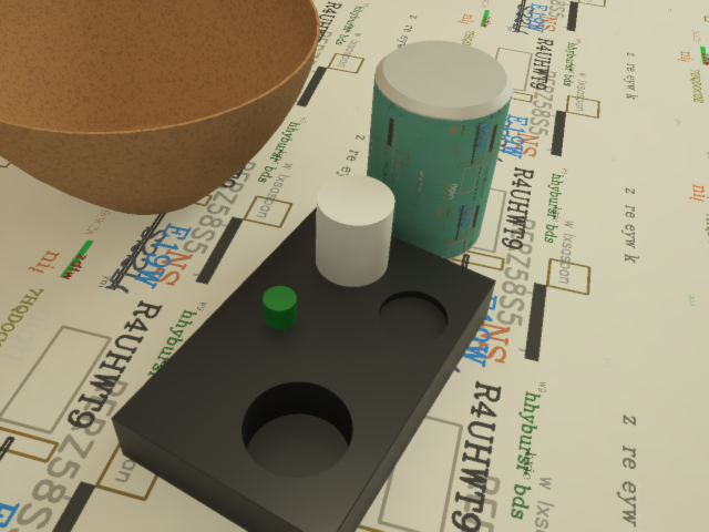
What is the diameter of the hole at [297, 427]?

around 5 centimeters

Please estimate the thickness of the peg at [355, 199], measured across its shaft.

around 4 centimeters

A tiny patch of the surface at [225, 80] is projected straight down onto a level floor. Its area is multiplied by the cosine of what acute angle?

around 53°

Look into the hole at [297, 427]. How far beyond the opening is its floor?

around 3 centimeters

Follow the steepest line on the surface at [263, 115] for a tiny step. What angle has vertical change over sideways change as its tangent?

around 76°

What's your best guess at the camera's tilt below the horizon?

around 45°

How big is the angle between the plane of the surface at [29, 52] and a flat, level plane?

around 58°

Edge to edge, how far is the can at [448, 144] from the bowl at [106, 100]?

around 4 centimeters

